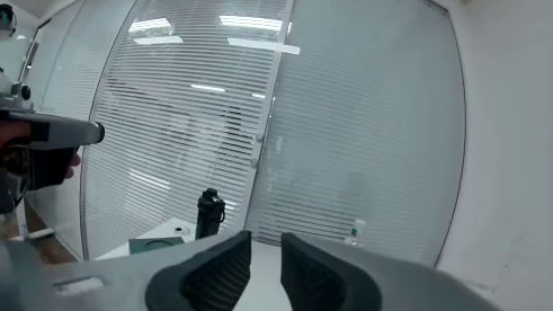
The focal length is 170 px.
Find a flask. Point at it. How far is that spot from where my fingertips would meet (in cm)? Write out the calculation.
Where the fingertips would meet: at (249, 228), depth: about 10.7 cm
Flask: at (208, 212), depth: about 48.9 cm
Forward = object depth - fingertip depth = 48.9 - 10.7 = 38.2 cm
Right of the fingertips: about -14.8 cm
Down from the fingertips: about 14.2 cm
Total distance = sqrt(forward^2 + right^2 + down^2) = sqrt(38.2^2 + (-14.8)^2 + 14.2^2) = 43.4 cm
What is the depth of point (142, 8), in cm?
85.7
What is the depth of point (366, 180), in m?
0.648
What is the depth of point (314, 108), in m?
0.690
